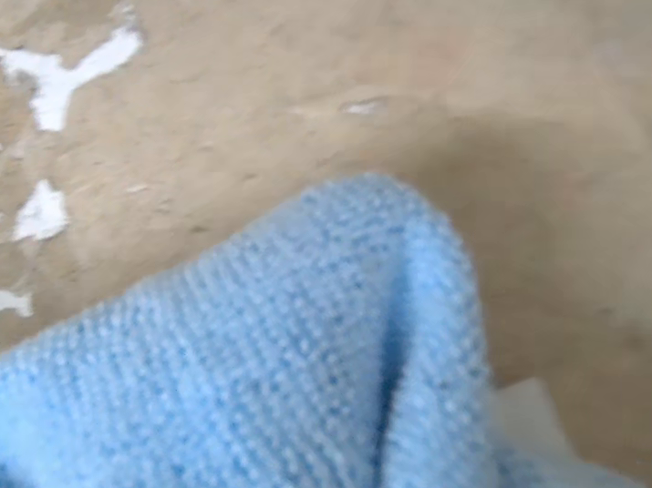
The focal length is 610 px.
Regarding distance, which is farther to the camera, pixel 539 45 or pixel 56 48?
pixel 56 48

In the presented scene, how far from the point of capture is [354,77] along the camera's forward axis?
130 mm

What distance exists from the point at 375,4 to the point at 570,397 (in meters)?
0.080

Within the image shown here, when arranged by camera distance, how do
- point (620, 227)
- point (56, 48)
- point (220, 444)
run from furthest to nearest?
point (56, 48), point (620, 227), point (220, 444)

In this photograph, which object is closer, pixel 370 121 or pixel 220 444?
pixel 220 444

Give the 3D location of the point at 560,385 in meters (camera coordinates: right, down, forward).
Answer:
(0.039, 0.023, 0.110)

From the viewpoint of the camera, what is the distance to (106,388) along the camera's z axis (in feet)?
0.244

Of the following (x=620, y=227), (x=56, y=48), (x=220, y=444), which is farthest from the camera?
(x=56, y=48)

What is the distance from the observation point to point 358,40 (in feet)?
0.432

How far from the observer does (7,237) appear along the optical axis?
0.142m

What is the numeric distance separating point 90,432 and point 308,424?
2.7 centimetres

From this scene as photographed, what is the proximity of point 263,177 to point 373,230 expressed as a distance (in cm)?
4.4

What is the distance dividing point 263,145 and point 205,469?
76mm

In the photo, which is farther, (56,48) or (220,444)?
(56,48)

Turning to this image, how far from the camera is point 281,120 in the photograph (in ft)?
0.433

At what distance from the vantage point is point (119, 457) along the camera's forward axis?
70mm

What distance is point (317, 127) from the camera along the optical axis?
130mm

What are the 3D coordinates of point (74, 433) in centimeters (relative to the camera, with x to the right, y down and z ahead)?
(-3.2, 2.2, 7.2)

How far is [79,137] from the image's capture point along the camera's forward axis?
14.3 centimetres

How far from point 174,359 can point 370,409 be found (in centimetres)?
2.6

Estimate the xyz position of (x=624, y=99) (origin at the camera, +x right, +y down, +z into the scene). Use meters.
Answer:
(0.050, -0.022, 0.118)

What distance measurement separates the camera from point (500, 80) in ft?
0.405

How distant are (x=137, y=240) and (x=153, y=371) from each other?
6.5 centimetres
